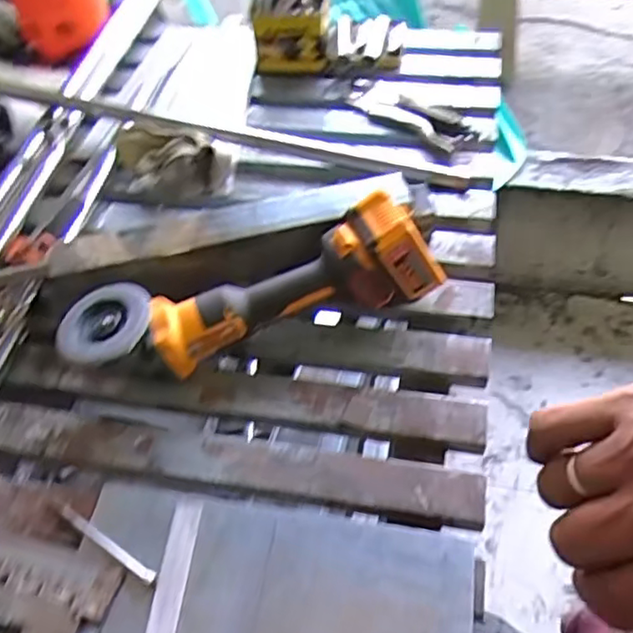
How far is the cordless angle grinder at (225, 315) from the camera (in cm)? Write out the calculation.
Opposite edges: (58, 356), (420, 233)
Real span ≈ 39.6 cm
Span in pixels = √((420 − 58)² + (356 − 233)²) = 382 px
Focal length ≈ 630 px
Depth = focal length × real span / span in pixels = 630 × 39.6 / 382 = 65.3 cm
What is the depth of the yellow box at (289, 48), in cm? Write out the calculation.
Opposite edges: (254, 30), (326, 30)
Real span ≈ 11.2 cm
Span in pixels = 326 − 254 = 72 px
Depth = focal length × real span / span in pixels = 630 × 11.2 / 72 = 98.0 cm
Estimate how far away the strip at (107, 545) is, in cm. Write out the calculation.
Opposite edges: (60, 508), (155, 582)
Real span ≈ 10.8 cm
Span in pixels = √((155 − 60)² + (582 − 508)²) = 120 px
Depth = focal length × real span / span in pixels = 630 × 10.8 / 120 = 56.7 cm
